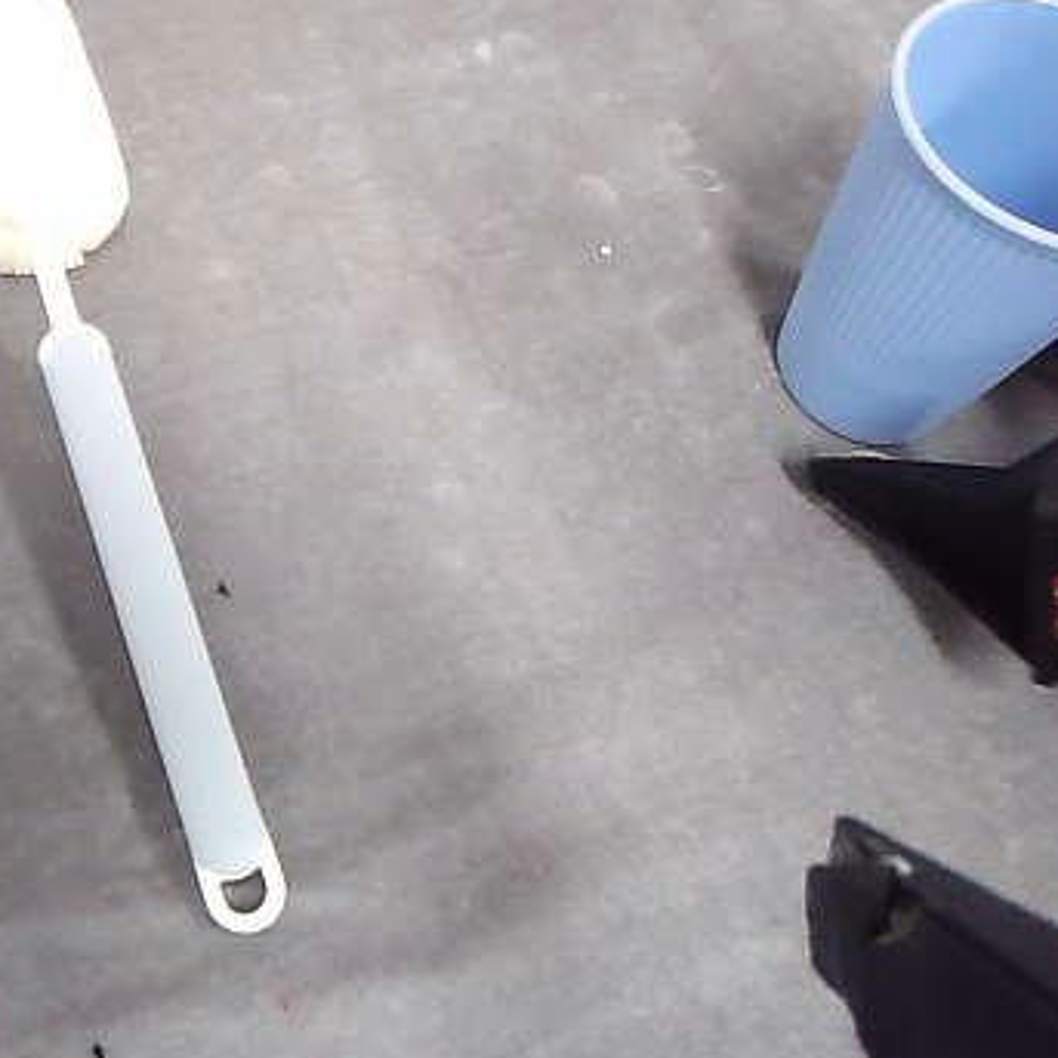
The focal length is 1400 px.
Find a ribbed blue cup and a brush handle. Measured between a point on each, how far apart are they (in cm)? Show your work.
Ribbed blue cup: at (1041, 152), depth: about 36.6 cm
Brush handle: at (223, 825), depth: about 33.9 cm
Gap in the image plane: about 27.0 cm
Depth gap = 36.6 - 33.9 = 2.7 cm
Straight-line distance = sqrt(gap in the image plane^2 + depth gap^2) = sqrt(27.0^2 + 2.7^2) = 27.1 cm
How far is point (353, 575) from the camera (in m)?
0.382
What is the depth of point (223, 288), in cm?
42.1
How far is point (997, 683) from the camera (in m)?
0.392
